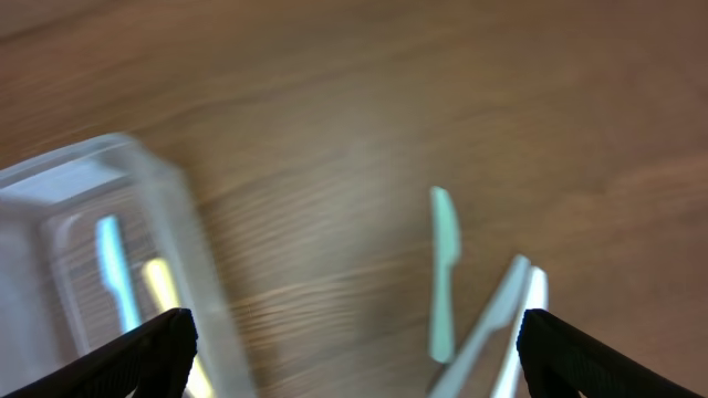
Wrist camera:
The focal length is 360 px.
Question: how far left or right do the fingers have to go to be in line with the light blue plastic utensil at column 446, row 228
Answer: Right: 0.098 m.

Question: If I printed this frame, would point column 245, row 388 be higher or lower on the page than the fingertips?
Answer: Lower.

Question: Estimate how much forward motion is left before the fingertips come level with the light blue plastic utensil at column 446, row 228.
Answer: Approx. 0.256 m.

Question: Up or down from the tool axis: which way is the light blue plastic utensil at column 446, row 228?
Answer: Down.

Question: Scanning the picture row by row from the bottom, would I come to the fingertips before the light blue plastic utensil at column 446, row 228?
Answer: Yes.

